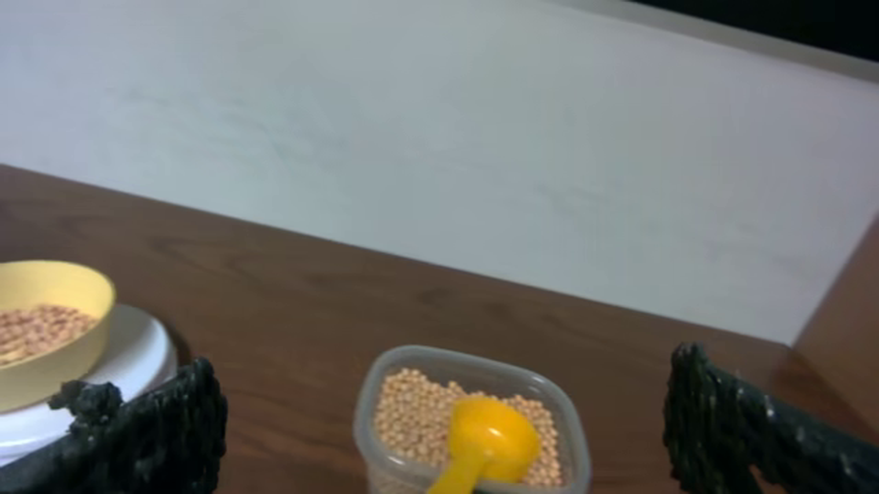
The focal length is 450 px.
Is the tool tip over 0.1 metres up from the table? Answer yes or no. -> yes
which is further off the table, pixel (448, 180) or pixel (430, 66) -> pixel (430, 66)
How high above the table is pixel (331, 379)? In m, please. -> 0.000 metres
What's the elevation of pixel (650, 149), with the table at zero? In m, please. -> 0.229 metres
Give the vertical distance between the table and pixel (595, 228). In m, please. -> 0.108 metres
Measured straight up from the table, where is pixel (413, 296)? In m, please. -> 0.000 metres
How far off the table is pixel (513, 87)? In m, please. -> 0.262 metres
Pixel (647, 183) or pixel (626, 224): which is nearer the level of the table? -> pixel (626, 224)
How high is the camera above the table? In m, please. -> 0.303 metres
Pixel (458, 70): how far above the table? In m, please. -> 0.267 metres
